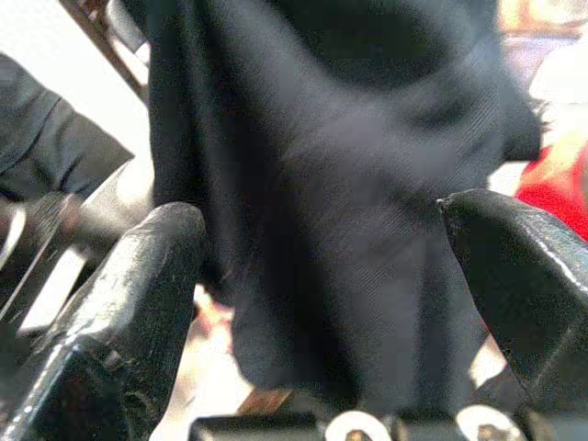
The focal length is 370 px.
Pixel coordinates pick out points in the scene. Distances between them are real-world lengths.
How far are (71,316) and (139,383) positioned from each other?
15 millimetres

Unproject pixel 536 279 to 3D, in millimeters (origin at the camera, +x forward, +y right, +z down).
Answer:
(67, 44, 12)

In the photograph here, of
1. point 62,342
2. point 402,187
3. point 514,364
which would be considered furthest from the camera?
point 402,187

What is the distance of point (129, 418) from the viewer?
60mm

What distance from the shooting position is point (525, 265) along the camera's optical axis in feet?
0.229

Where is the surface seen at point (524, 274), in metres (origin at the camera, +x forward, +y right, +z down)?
(0.070, 0.044, 0.011)

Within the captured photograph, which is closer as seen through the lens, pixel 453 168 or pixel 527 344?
pixel 527 344

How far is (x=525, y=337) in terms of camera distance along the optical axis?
0.235 feet

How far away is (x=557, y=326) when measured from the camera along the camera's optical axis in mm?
63

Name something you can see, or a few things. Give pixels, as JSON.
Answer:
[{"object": "dark cloth", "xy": [349, 164]}]

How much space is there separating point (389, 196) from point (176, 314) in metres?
0.065

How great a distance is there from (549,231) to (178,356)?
0.076m

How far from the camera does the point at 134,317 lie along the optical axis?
0.197 ft

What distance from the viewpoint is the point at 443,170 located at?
4.16 inches

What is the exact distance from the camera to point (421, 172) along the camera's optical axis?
0.104 m

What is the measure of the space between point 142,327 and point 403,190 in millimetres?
76

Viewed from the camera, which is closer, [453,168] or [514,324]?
[514,324]

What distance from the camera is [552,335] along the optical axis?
6.5 cm
